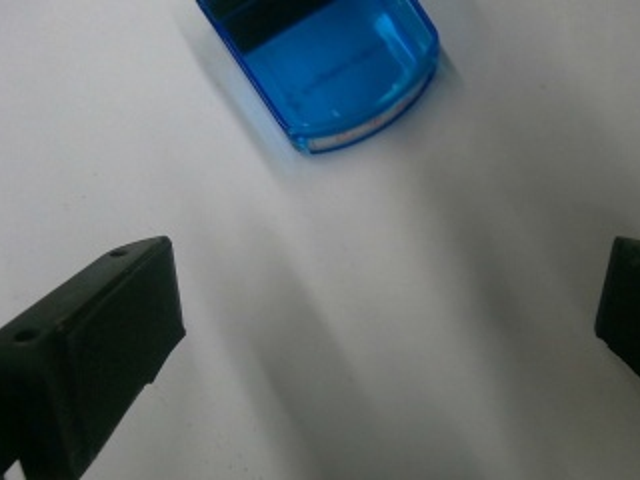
is the spot at pixel [557, 291] behind the spot at pixel [145, 91] depth-wise Answer: Nope
Straight-line distance, the spot at pixel [353, 289] to the spot at pixel [587, 297]? Give it in metres. Answer: 0.064 m
Can you tell how far the spot at pixel [599, 201] is from the camera? Give it in metres. Answer: 0.117 m
What distance is the spot at pixel [587, 297] from the camera at? Give it in metres. Answer: 0.114 m
Range to the spot at pixel [353, 289]? Give it in metres. Answer: 0.123 m
what is distance of the spot at pixel [203, 275] to the camera
Give it in metres. Answer: 0.129 m
How far off is the spot at pixel [557, 291] from the spot at pixel [147, 47]? Give it in metres. Answer: 0.145 m
I want to know how far the spot at pixel [147, 47] is from the camera. Give it in metres. Answer: 0.142 m
